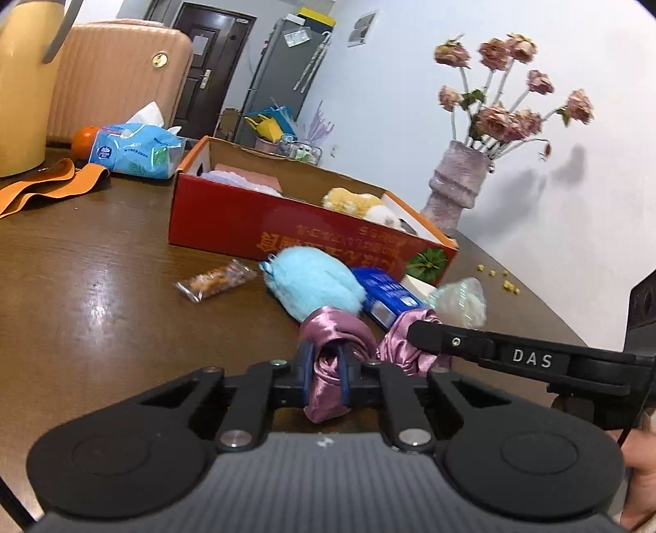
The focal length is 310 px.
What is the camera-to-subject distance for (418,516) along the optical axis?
0.036 m

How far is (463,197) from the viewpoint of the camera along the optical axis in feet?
2.314

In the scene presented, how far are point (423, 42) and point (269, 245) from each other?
1596 millimetres

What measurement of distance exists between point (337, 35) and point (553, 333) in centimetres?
304.5

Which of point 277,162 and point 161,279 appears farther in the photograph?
point 277,162

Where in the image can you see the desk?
(103, 287)

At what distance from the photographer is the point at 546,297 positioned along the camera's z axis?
0.655m

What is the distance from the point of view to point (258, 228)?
0.915 feet

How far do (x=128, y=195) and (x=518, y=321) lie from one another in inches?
24.19

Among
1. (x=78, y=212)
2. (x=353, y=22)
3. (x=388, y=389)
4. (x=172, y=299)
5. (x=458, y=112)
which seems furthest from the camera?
(x=353, y=22)

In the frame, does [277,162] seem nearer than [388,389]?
No

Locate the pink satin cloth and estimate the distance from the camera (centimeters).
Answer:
(328,369), 14.0 centimeters

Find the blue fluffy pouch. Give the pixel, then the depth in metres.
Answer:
[316, 287], 0.236 metres

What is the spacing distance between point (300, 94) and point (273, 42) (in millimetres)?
641

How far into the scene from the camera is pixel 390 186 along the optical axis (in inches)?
54.41

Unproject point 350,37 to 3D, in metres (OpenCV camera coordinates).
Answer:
(0.196, -1.923, 1.948)

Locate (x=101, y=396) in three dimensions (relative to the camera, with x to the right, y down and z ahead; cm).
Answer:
(-11.9, 6.5, 12.0)

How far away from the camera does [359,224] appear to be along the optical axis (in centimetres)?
30.3

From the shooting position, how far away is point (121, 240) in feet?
0.781

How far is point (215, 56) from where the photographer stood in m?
3.492
